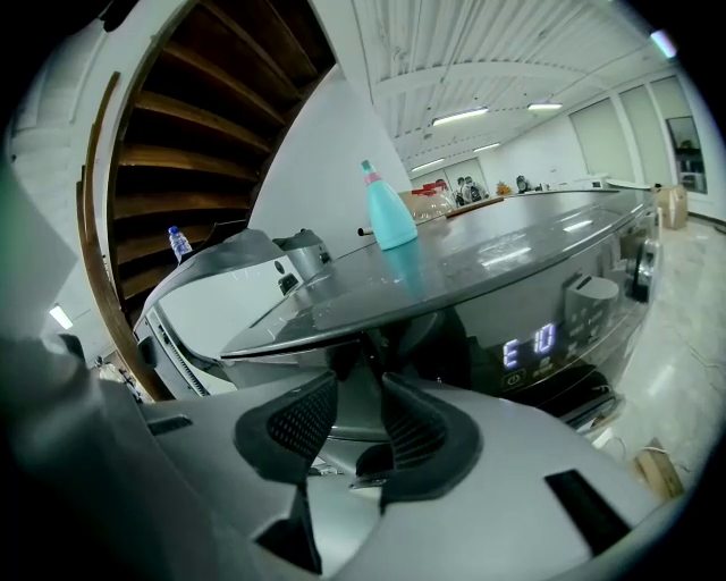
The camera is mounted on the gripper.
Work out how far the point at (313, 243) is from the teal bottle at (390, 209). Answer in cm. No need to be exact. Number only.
101

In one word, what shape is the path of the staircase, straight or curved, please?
Curved

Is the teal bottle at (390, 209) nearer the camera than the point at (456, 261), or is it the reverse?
point at (456, 261)

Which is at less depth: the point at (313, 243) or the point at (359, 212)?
point at (313, 243)

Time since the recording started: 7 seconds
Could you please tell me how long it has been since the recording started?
7 seconds

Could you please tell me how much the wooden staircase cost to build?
I'm sorry, but the photo can't show how much the staircase cost.

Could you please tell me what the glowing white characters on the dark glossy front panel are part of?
They are part of a lit digital display.

